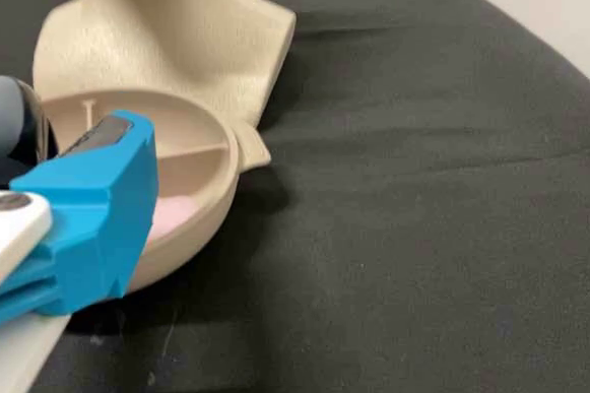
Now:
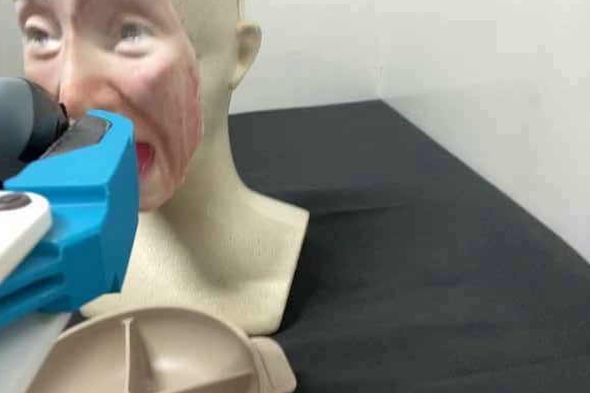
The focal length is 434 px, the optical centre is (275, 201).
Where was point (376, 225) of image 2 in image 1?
[367, 44]
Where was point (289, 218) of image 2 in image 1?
[273, 13]
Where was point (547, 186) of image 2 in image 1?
[557, 0]
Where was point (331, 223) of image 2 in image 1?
[320, 42]
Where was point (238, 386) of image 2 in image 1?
[210, 160]
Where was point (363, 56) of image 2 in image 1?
out of view
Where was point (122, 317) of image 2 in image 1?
[83, 98]
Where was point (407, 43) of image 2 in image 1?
out of view
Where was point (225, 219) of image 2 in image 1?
[199, 2]
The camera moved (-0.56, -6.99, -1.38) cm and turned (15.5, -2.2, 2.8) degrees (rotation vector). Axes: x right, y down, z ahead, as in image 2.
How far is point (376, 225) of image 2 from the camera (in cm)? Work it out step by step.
Match in image 1: (367, 44)
Lens distortion: small
Without the rotation = (367, 44) rotated by (-15.5, 2.2, -2.8) degrees = (374, 163)
Parallax in y = 163 - 225 = -62 px
Pixels from centre = 163 - 201 = -38 px
Depth = (focal length * move down - pixels from centre * move ahead) / parallax = (434 * (-6.99) - (-38) * (-1.38)) / (-62) = (-3033.66 - 52.44) / (-62) = -3086.1 / (-62) = 49.8 cm
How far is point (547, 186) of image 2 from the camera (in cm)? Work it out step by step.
Match in image 1: (557, 0)
Lens distortion: too large to triangulate
Depth ≈ 46.0 cm
